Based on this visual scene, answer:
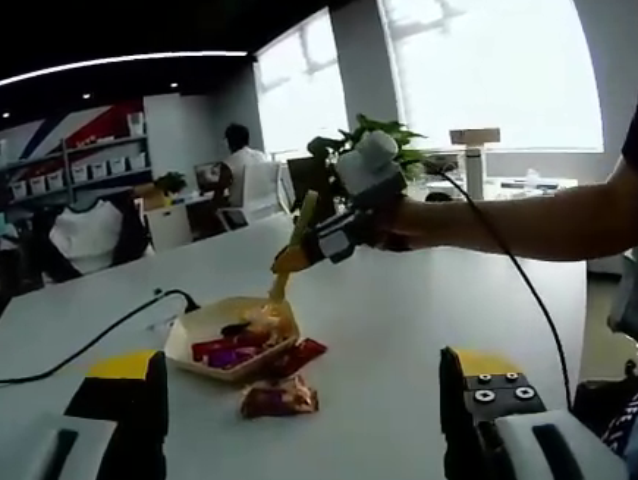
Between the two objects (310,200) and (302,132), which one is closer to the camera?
(310,200)

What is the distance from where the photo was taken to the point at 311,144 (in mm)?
961

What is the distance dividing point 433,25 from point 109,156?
459.7 cm

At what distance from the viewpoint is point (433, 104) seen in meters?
2.22

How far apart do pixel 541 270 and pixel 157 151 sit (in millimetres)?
5116

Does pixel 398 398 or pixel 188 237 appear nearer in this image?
pixel 398 398

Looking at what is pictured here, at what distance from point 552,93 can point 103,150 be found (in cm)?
546.6

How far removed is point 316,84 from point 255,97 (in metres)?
1.25

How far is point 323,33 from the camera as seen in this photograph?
2.81 metres

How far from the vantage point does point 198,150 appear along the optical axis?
15.727 ft

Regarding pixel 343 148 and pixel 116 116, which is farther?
pixel 116 116

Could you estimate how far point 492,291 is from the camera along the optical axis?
18.49 inches

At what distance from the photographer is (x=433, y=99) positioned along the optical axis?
2201 millimetres

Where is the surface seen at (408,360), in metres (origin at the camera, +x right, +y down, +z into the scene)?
(0.113, 0.152, 0.355)

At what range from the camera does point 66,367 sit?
13.79 inches

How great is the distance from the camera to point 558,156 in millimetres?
1607

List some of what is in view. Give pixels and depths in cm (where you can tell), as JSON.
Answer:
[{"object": "white tray", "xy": [184, 350], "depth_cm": 41.4}, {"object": "potted plant", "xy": [363, 137]}, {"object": "black cable", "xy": [84, 350]}]

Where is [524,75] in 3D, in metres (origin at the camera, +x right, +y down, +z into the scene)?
(1.471, -1.111, 1.581)
